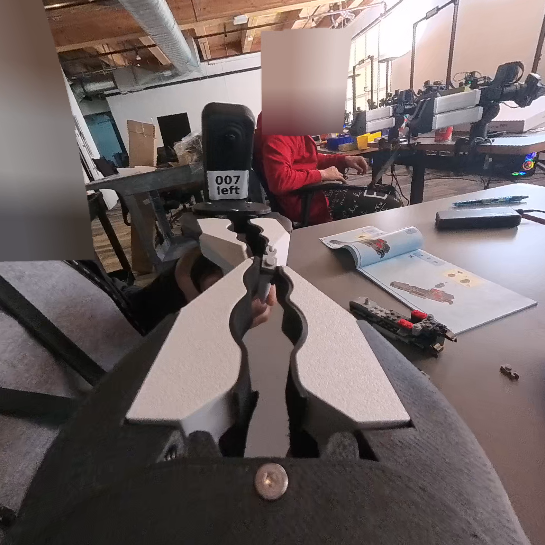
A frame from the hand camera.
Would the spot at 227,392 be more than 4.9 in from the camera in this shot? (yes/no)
no
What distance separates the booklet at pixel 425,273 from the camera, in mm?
432 mm
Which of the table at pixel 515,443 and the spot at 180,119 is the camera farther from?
the spot at 180,119
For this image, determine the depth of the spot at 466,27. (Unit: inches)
173.1 in
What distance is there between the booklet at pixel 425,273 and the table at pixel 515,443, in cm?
26.5 cm
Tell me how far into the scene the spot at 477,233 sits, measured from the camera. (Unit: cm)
52.5 cm
